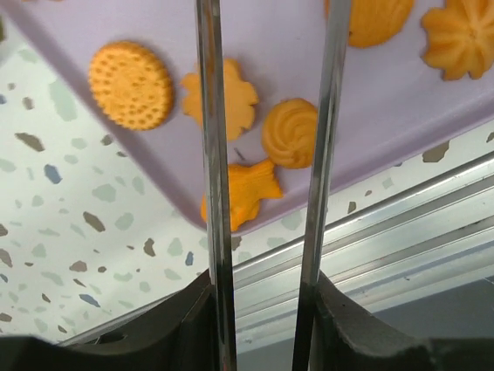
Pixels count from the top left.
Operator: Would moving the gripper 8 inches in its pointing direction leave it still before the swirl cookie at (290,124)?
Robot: no
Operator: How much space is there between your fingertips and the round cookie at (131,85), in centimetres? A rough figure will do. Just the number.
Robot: 13
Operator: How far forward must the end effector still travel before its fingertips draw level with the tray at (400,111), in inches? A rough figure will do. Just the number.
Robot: 3
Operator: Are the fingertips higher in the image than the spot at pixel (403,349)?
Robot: yes
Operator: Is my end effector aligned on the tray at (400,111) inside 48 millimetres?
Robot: no
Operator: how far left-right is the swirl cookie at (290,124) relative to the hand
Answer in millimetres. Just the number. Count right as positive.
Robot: 12
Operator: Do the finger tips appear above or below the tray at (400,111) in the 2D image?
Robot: below
